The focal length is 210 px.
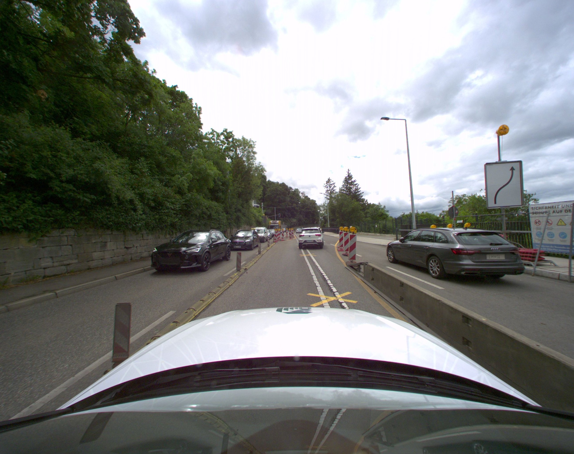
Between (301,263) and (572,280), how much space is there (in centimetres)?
773

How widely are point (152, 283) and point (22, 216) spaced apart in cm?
347

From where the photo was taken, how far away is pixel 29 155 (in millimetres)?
5475

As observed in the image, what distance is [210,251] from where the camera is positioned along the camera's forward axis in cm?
845

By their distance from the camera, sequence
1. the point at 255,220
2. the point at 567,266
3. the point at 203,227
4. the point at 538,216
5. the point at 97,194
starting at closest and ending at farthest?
the point at 567,266 → the point at 97,194 → the point at 538,216 → the point at 203,227 → the point at 255,220

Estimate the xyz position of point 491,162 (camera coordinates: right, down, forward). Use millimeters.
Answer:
(7139, -2216, 7650)

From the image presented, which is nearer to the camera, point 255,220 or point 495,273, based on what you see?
point 495,273

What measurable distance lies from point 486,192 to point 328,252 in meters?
7.66

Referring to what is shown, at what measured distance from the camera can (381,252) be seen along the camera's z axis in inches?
494

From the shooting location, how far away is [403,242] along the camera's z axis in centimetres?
792

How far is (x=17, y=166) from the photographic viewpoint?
5.06 meters

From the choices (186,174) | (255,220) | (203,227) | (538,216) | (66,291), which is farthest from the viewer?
(255,220)

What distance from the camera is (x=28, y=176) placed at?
5.59 metres

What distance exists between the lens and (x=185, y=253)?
7503 mm

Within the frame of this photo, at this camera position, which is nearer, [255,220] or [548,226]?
[548,226]

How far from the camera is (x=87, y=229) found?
7473 millimetres

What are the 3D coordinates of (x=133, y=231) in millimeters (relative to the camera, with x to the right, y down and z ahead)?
(-7117, 239, 9696)

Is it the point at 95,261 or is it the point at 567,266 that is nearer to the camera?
the point at 567,266

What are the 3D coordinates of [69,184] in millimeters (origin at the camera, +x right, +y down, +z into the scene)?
(-6838, -1243, 6633)

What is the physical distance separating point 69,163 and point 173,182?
724cm

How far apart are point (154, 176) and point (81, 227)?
234 inches

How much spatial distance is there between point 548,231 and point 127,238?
1642 centimetres

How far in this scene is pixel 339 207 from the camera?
144 ft
